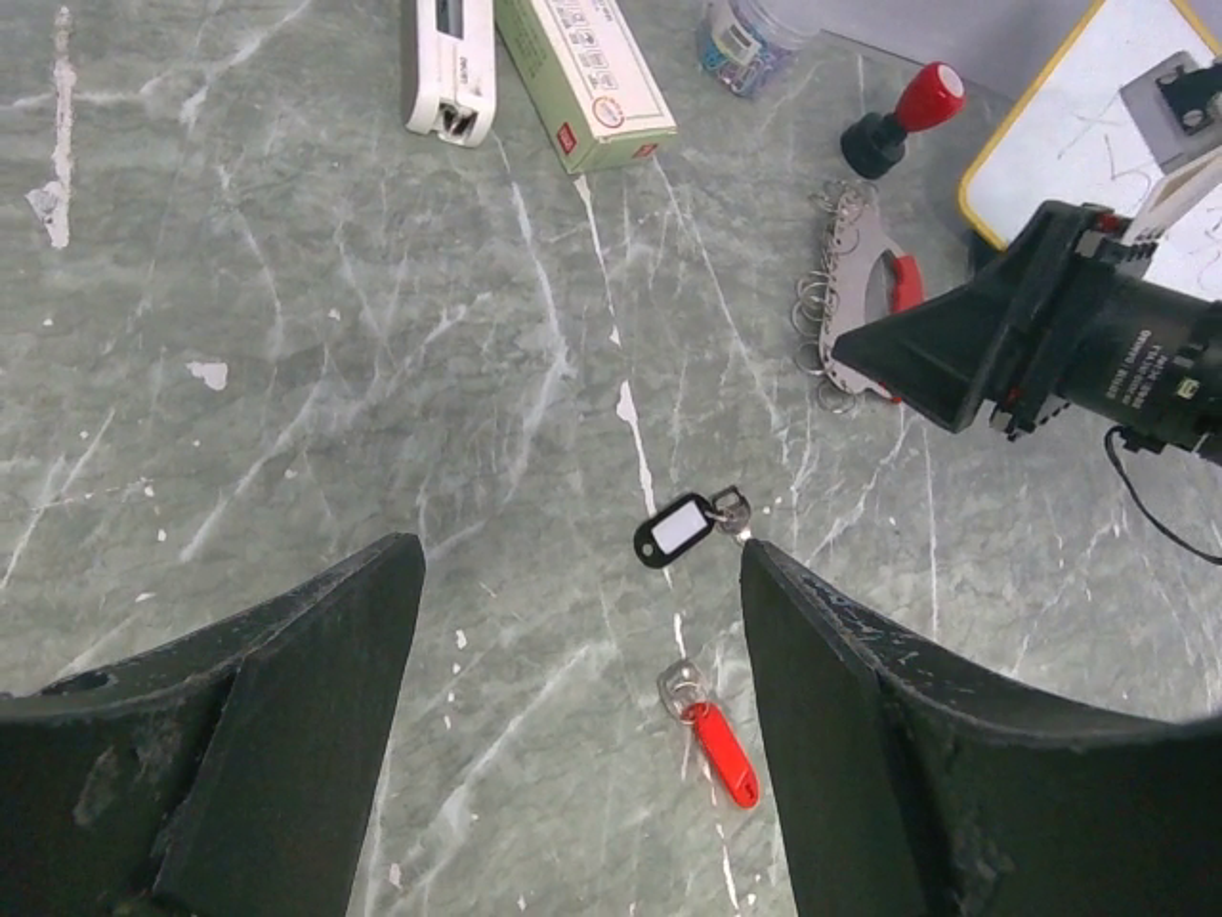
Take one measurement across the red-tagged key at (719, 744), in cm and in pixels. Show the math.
True size ≈ 5.0 cm
Edges: (696, 703), (753, 804)
Apparent size = √((753 - 696)² + (804 - 703)²) = 116 px
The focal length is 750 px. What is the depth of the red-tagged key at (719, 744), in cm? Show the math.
Depth = focal length · true size / apparent size = 750 · 5.0 / 116 = 32.3 cm
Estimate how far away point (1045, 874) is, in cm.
5.0
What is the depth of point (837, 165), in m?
0.508
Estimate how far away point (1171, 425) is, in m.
0.292
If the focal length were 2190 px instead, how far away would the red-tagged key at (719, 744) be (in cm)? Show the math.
Depth = focal length · true size / apparent size = 2190 · 5.0 / 116 = 94.4 cm
